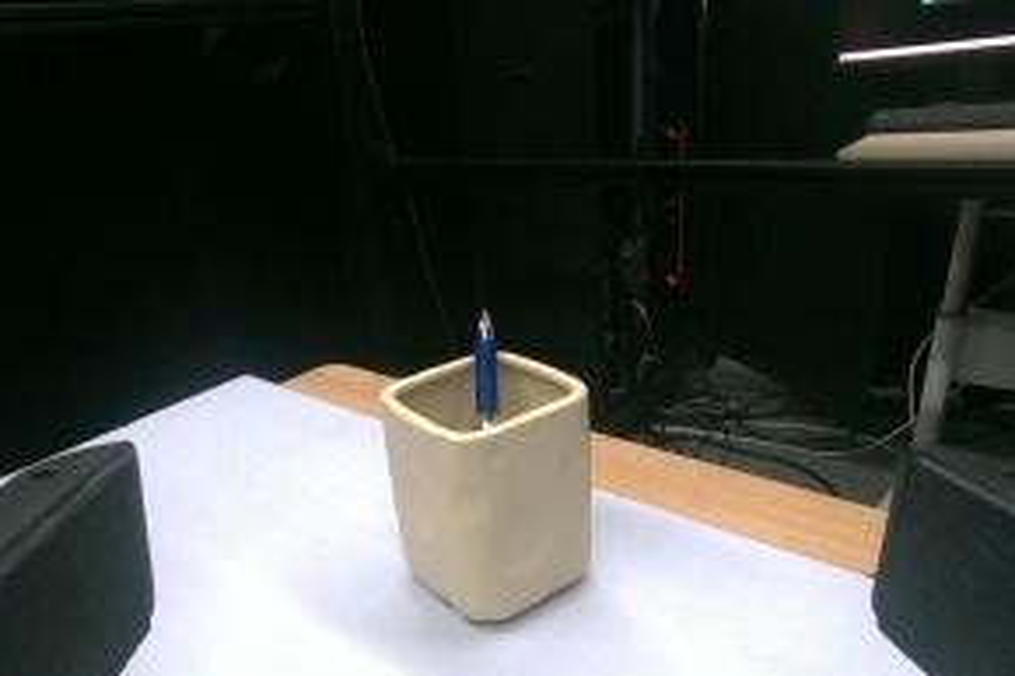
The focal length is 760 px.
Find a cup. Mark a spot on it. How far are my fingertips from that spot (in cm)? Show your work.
Where the fingertips would meet: at (487, 464), depth ≈ 11.2 cm
Cup: at (491, 485), depth ≈ 33.3 cm
Ahead = object depth − fingertip depth = 33.3 − 11.2 = 22.1 cm
Right of the fingertips ≈ 2.0 cm
Down from the fingertips ≈ 2.2 cm
Straight-line distance = √(ahead² + right² + down²) = √(22.1² + 2.0² + 2.2²) = 22.3 cm
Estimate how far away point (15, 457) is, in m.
1.188
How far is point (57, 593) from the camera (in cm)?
7.6
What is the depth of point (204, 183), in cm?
135.6
